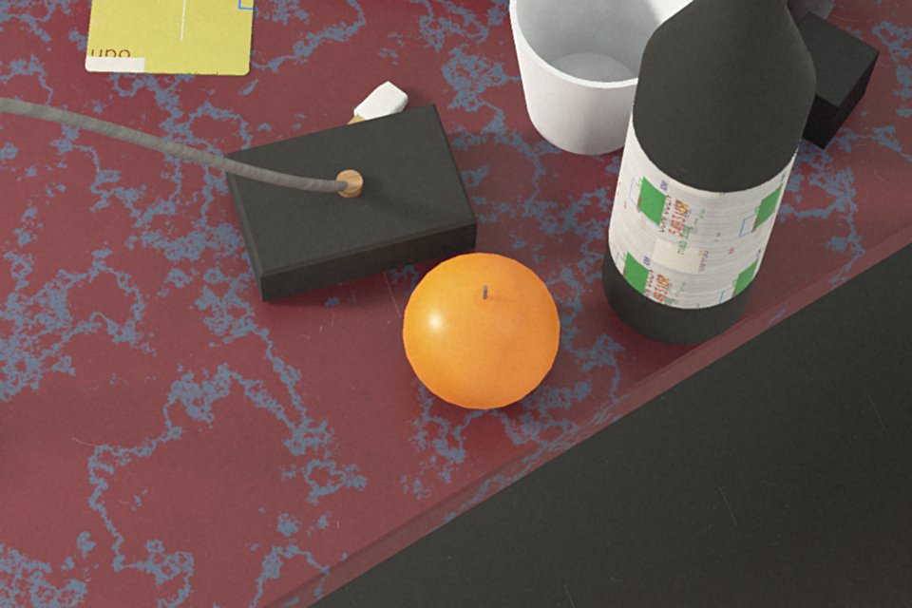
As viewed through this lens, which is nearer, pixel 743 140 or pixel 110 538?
pixel 743 140

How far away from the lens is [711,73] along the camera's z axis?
2.965 feet

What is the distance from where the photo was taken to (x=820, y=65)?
1.12 metres

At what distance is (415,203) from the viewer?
1087 millimetres

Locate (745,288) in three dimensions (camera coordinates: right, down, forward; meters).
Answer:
(0.141, -0.008, 1.061)

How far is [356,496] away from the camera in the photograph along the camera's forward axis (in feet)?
3.43

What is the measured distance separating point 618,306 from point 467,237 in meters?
0.08

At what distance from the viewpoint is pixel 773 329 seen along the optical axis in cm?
214.4

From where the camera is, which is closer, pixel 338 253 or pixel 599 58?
pixel 338 253

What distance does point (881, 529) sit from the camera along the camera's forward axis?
2.05 meters

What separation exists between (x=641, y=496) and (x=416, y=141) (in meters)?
1.01

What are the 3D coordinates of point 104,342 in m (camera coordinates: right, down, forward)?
(-0.174, 0.019, 1.080)

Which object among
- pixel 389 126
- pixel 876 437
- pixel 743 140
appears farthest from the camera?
pixel 876 437

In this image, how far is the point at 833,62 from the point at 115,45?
14.84 inches

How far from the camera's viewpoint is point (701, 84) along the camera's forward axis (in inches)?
35.77

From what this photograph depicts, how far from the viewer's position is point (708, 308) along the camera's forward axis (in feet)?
3.46

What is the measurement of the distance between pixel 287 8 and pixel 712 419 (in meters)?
1.02
